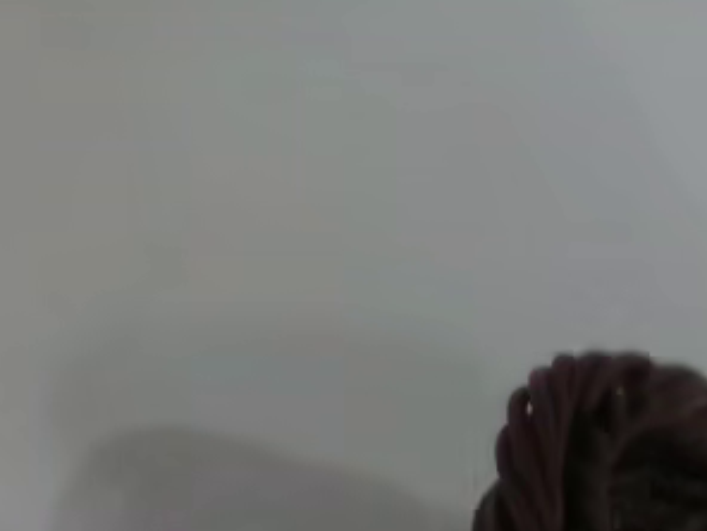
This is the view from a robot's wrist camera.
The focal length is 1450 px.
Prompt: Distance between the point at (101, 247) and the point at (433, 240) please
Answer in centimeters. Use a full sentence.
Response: The vector from the point at (101, 247) to the point at (433, 240) has a length of 7.5 centimeters.

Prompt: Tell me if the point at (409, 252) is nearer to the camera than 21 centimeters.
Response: no

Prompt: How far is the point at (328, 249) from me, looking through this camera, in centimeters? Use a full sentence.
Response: The depth of the point at (328, 249) is 32.2 centimeters.

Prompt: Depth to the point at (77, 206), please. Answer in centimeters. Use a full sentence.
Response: The camera is separated from the point at (77, 206) by 31.3 centimeters.

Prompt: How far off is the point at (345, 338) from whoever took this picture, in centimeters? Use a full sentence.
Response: From the viewpoint of this photo, the point at (345, 338) is 30.7 centimeters away.

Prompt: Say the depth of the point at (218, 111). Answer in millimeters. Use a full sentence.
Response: From the lens, the point at (218, 111) is about 341 millimeters away.

